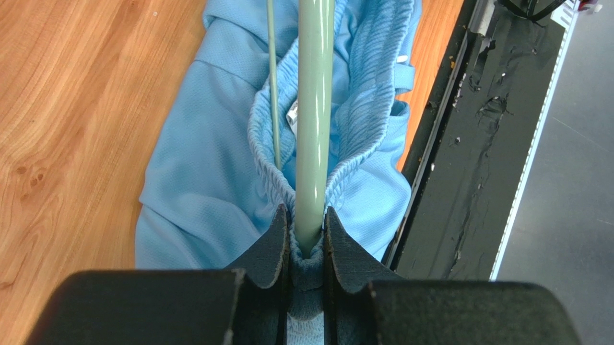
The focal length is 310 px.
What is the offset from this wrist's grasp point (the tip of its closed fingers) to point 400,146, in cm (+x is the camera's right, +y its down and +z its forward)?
(7.6, -4.3, 11.3)

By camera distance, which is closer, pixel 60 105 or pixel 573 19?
pixel 60 105

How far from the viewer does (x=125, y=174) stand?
231 mm

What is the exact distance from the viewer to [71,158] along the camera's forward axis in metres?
0.22

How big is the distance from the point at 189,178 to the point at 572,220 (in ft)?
1.47

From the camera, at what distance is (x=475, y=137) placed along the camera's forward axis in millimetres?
334

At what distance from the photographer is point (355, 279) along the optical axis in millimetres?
71

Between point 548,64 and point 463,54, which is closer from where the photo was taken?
point 463,54

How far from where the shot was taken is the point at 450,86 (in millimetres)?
334

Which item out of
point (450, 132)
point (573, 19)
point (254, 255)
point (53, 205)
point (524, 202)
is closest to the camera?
point (254, 255)

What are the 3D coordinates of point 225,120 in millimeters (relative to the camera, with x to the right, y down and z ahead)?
(-64, -41, 233)

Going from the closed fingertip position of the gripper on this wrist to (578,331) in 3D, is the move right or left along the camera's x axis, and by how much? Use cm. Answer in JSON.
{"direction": "right", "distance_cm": 2.8}

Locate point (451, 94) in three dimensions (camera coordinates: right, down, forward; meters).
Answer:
(0.150, -0.087, 0.331)

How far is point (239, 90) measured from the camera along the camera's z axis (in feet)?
0.76

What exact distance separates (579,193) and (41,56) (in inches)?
22.17

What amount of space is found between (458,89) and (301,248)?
0.29 metres

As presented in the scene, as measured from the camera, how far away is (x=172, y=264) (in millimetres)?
222

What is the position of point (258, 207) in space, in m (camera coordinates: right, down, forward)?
(-0.038, 0.023, 0.226)

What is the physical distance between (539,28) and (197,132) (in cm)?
40.0

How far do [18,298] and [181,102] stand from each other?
0.572ft

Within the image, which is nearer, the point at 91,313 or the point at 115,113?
the point at 91,313

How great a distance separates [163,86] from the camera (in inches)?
9.41

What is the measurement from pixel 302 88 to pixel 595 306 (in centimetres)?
51.3

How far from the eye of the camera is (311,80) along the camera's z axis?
10.4cm

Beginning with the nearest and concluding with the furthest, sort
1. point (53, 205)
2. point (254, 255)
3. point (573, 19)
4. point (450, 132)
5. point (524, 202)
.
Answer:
point (254, 255) < point (53, 205) < point (450, 132) < point (524, 202) < point (573, 19)

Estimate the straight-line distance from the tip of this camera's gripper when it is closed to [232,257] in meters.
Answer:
0.10

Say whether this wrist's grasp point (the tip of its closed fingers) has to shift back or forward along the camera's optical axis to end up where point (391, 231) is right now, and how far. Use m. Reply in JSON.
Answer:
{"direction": "forward", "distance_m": 0.114}
